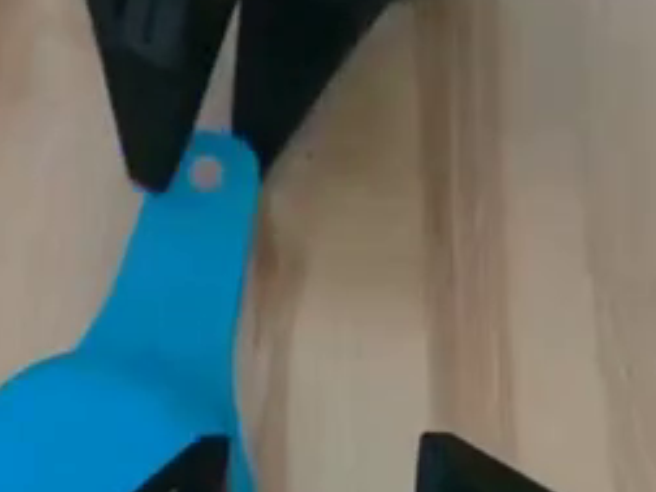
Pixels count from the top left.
Operator: i need the depth for the spot at pixel [55, 183]
I need it in millimeters. Tell me briefly.
Robot: I'd estimate 243 millimeters.
Operator: Estimate, in the real 3D scene, the distance from the spot at pixel [277, 196] to the spot at pixel [290, 467]. I need it in millimeters. Tell me briefly.
Robot: It comes to 78 millimeters.
Operator: Please report the distance between the lens and the spot at pixel [370, 326]. I need it in millimeters. Tell me briefly.
Robot: Roughly 232 millimeters.
